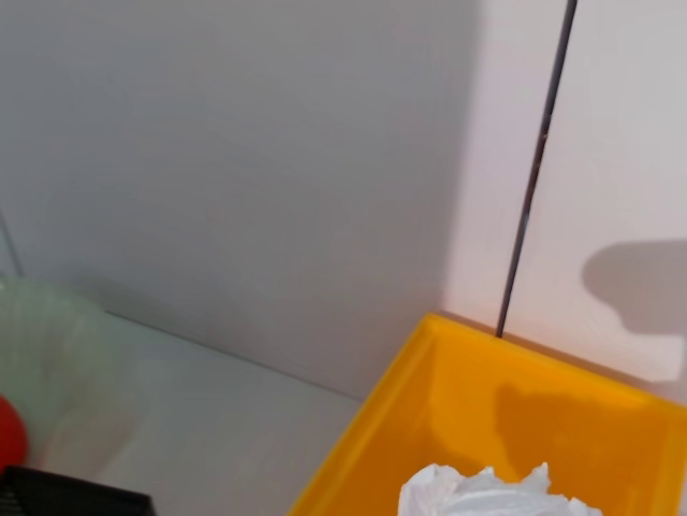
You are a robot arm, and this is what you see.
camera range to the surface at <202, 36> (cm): 34.9
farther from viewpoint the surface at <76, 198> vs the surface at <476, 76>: surface at <76, 198>
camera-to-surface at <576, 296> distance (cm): 35.1
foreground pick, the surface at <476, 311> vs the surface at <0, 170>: surface at <476, 311>
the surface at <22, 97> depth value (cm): 44.0
